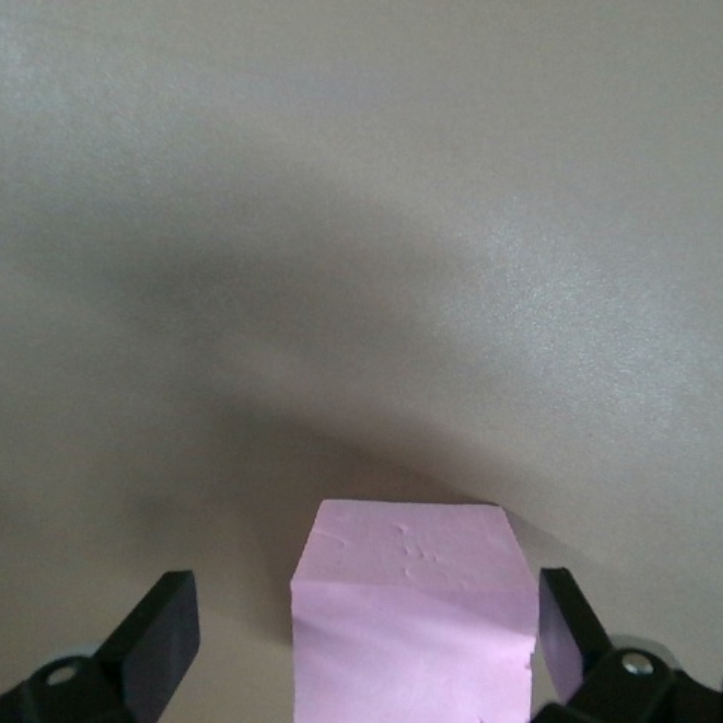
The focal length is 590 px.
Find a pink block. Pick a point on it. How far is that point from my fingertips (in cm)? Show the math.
Where the fingertips would meet: pixel (368, 576), depth: about 16.4 cm
Pink block: pixel (414, 595), depth: about 14.0 cm
Ahead = object depth - fingertip depth = 14.0 - 16.4 = -2.4 cm
Right of the fingertips: about 1.3 cm
Down from the fingertips: about -0.4 cm
Total distance = sqrt(ahead^2 + right^2 + down^2) = sqrt((-2.4)^2 + 1.3^2 + (-0.4)^2) = 2.8 cm
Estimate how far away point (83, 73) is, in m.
0.184
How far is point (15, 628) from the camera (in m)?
0.209
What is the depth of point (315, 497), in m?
0.201
